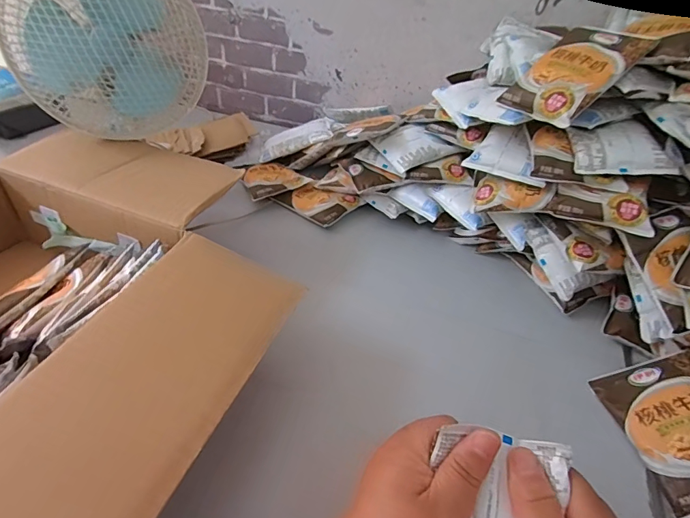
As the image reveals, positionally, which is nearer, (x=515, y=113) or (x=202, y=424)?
(x=202, y=424)

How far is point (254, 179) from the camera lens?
674 mm

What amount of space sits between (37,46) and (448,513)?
576 millimetres

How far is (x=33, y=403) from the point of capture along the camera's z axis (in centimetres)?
28.1

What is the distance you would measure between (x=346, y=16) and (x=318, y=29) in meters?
0.059

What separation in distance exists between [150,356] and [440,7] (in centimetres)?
67.8

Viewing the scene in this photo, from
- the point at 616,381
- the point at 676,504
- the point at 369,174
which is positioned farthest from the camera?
the point at 369,174

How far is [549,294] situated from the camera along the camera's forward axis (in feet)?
1.773

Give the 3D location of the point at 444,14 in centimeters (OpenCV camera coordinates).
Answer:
(16.2, -40.0, 69.2)

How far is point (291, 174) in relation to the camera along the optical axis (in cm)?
69.9

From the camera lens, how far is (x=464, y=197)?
1.891 feet

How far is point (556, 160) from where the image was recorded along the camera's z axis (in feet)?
1.512

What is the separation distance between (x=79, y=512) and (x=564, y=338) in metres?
0.476

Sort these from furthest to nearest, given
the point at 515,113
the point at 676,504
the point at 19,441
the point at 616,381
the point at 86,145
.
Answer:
1. the point at 86,145
2. the point at 515,113
3. the point at 616,381
4. the point at 676,504
5. the point at 19,441

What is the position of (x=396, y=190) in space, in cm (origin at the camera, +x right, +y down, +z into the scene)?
(7.7, -10.2, 63.0)

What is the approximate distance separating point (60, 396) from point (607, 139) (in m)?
0.549

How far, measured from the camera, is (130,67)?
1.588ft

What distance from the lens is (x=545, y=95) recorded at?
451 millimetres

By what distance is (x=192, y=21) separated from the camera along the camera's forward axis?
524mm

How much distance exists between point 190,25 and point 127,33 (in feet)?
0.273

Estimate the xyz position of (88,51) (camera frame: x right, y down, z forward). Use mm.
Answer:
(-280, -227, 462)

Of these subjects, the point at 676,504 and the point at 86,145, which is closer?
the point at 676,504

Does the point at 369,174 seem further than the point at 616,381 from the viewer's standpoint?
Yes
